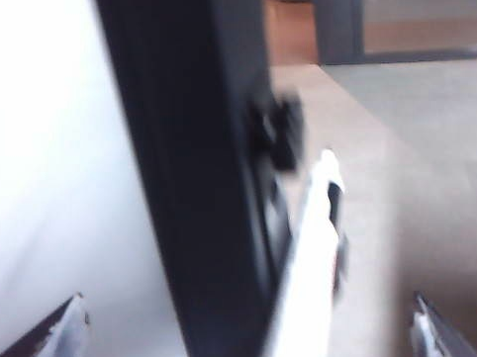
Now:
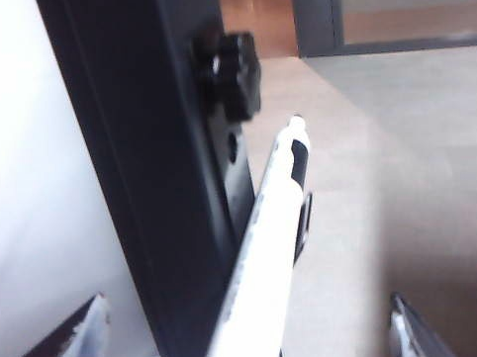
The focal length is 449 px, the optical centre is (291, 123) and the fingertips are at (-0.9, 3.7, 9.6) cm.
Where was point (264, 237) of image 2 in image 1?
[302, 284]
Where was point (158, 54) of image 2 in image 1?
[217, 113]
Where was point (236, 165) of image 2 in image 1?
[275, 207]
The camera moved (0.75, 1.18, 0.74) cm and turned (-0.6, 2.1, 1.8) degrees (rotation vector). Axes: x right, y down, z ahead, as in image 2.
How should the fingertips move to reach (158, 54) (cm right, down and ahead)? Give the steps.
In image 1: (217, 113)
Lens distortion: small
With the camera's turn undone = (217, 113) rotated by (0.6, -2.1, -1.8) degrees = (200, 111)
Parallax in y = 111 − 54 = 57 px
Pixels from centre = 111 − 123 = -12 px
Depth = (focal length × move down − pixels from centre × move ahead) / parallax = (449 × 1.18 − (-12) × 0.74) / 57 = (529.82 − (-8.88)) / 57 = 538.7 / 57 = 9.5 cm
Right of the camera = (x − centre x) × depth / focal length = (158 − 291) × 9.5 / 449 = -2.8 cm
Down from the camera = (y − centre y) × depth / focal length = (54 − 123) × 9.5 / 449 = -1.5 cm
From the fingertips = (right, down, depth) − fingertips = (-2.8, -1.5, 9.5) − (-0.9, 3.7, 9.6) = (-1.9, -5.2, -0.1) cm
Is that point where the fingertips would close? no
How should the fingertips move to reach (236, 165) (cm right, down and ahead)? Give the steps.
In image 1: (275, 207)
Lens distortion: small
With the camera's turn undone = (275, 207) rotated by (0.6, -2.1, -1.8) degrees = (261, 203)
Parallax in y = 203 − 165 = 38 px
Pixels from centre = 203 − 123 = 80 px
Depth = (focal length × move down − pixels from centre × move ahead) / parallax = (449 × 1.18 − 80 × 0.74) / 38 = (529.82 − 59.2) / 38 = 470.62 / 38 = 12.4 cm
Right of the camera = (x − centre x) × depth / focal length = (236 − 291) × 12.4 / 449 = -1.5 cm
Down from the camera = (y − centre y) × depth / focal length = (165 − 123) × 12.4 / 449 = 1.2 cm
From the fingertips = (right, down, depth) − fingertips = (-1.5, 1.2, 12.4) − (-0.9, 3.7, 9.6) = (-0.6, -2.5, 2.8) cm
Is that point where the fingertips would close? no
